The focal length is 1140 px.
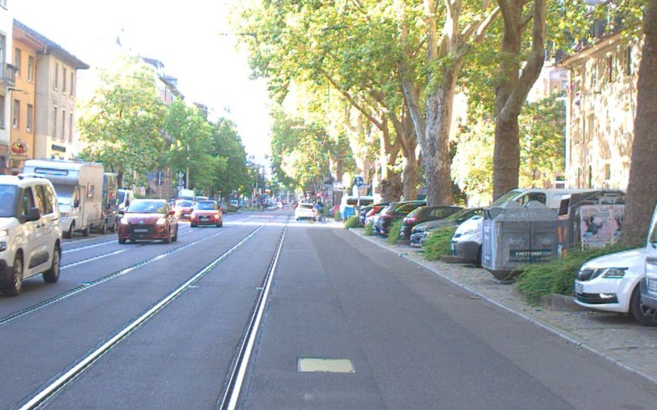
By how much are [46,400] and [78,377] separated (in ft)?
3.48

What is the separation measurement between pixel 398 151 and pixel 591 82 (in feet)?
41.2

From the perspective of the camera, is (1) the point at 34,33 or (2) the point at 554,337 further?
(1) the point at 34,33

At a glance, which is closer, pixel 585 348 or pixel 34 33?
pixel 585 348

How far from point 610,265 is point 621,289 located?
381mm

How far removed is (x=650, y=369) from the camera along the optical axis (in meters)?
11.3

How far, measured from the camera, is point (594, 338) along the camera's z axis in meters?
13.8

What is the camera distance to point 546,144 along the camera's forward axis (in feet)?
252

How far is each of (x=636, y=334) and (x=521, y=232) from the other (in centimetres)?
941

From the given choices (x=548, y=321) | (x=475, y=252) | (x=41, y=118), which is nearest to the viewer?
(x=548, y=321)

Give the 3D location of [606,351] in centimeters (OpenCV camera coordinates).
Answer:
(308, 155, 1268)

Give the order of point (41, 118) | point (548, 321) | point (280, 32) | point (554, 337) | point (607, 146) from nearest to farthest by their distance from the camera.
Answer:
point (554, 337) → point (548, 321) → point (280, 32) → point (607, 146) → point (41, 118)

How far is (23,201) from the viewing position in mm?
19421

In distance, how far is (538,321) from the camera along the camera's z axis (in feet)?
53.2

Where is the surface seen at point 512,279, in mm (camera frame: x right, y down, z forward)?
(3802, 1467, 23659)

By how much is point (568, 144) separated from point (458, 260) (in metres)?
43.7

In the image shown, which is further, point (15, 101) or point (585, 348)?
point (15, 101)

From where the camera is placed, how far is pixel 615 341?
13425mm

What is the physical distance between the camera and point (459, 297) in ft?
64.8

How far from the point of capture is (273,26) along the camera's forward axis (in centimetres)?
5583

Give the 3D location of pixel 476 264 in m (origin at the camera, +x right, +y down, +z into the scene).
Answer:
(3.67, 1.41, 28.38)

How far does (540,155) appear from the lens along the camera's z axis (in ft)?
255

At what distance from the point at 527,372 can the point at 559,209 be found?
12.5m
